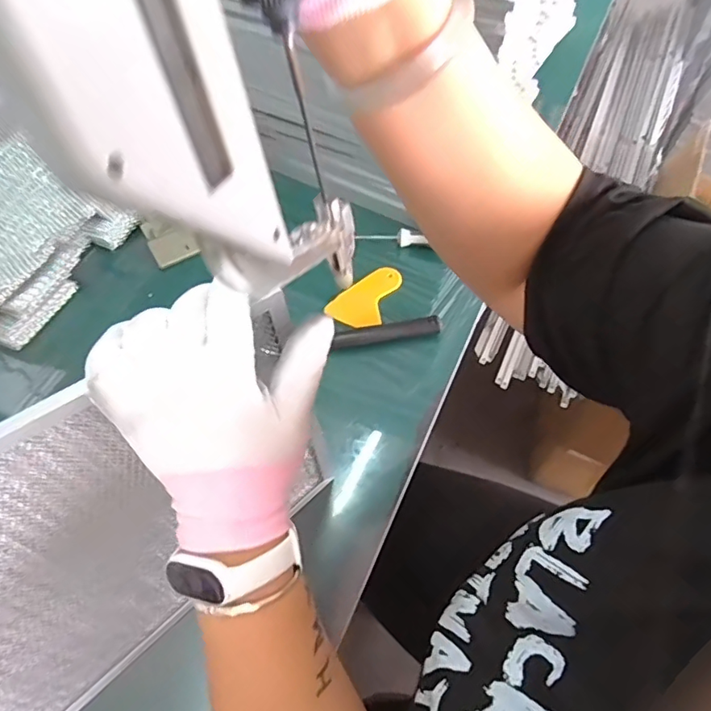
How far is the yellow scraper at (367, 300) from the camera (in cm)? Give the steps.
Edges: (333, 319), (401, 274)
Real span ≈ 10.1 cm
Span in pixels = √((401 − 333)² + (319 − 274)²) = 82 px
Focal length ≈ 520 px
Depth = focal length × real span ÷ span in pixels = 520 × 10.1 ÷ 82 = 64.0 cm
